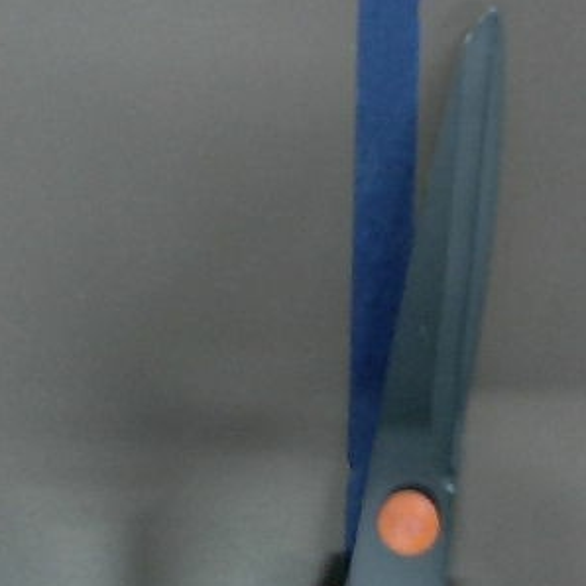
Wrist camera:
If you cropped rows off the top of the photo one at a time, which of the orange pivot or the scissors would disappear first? the scissors
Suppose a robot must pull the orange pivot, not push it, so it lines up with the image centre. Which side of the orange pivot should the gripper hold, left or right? left
